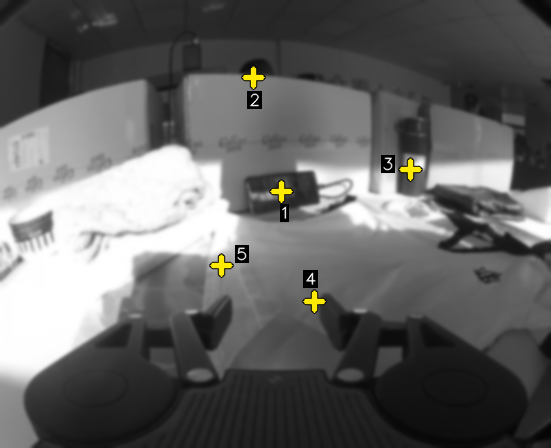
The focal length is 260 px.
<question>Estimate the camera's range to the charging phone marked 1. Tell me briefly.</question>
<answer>Close to 522 millimeters.</answer>
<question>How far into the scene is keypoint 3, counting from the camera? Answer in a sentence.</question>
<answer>It's about 631 millimeters away.</answer>
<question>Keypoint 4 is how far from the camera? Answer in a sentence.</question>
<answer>It's about 229 millimeters away.</answer>
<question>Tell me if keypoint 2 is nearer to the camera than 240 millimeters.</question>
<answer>No.</answer>
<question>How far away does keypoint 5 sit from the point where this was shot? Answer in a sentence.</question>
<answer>The depth is 303 millimeters.</answer>
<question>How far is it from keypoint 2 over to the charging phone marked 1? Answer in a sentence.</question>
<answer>My estimate is 243 millimeters.</answer>
